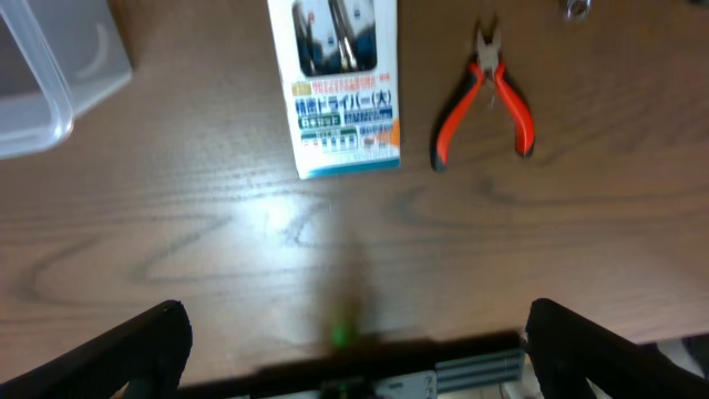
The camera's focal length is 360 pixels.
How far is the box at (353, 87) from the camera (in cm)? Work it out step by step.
Actual span ≈ 7.4 cm
Edges: (282, 89), (396, 87)
Apparent span = √((396 - 282)² + (89 - 87)²) = 114 px
Distance from the camera = focal length · actual span / apparent span = 360 · 7.4 / 114 = 23.4 cm
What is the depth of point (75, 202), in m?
0.277
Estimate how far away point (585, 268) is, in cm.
36.4
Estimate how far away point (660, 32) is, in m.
0.258
